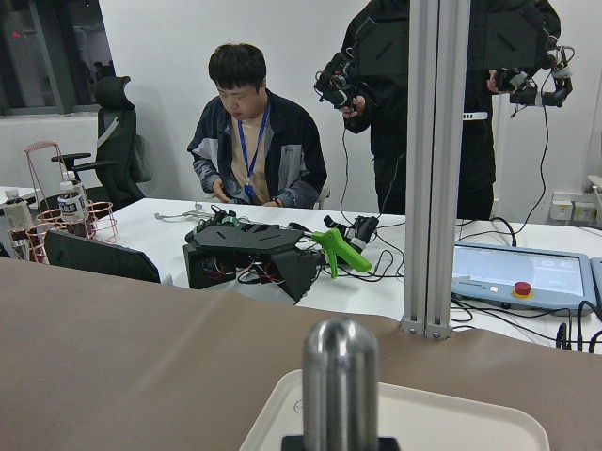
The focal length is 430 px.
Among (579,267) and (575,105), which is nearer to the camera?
(579,267)

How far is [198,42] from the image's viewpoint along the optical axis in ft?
8.868

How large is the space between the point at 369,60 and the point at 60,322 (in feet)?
2.971

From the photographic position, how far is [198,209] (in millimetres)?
1538

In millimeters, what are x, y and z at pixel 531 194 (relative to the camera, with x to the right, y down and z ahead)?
(1260, -160, 2385)

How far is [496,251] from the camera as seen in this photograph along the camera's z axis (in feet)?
3.331

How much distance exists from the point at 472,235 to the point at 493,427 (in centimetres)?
76.0

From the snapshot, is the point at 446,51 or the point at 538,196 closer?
the point at 446,51

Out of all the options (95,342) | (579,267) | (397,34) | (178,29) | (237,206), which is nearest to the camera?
(95,342)

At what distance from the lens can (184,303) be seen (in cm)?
77.7

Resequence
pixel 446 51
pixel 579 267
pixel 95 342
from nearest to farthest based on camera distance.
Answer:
pixel 446 51 < pixel 95 342 < pixel 579 267

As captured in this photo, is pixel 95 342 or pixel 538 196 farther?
pixel 538 196

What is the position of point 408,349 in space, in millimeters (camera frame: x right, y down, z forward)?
(149, 176, 607)

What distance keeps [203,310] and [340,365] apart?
2.205 feet

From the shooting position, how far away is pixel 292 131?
1656 mm

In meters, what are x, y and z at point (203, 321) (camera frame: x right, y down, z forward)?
(-0.162, 0.161, 0.718)

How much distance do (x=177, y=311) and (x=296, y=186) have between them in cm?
98.8

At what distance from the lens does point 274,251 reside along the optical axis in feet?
2.994

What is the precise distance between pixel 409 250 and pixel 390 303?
0.353m

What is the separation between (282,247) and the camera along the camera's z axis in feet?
3.021

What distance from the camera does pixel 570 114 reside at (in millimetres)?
2180

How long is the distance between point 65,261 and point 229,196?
80.0cm

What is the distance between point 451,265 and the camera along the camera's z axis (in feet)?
1.903
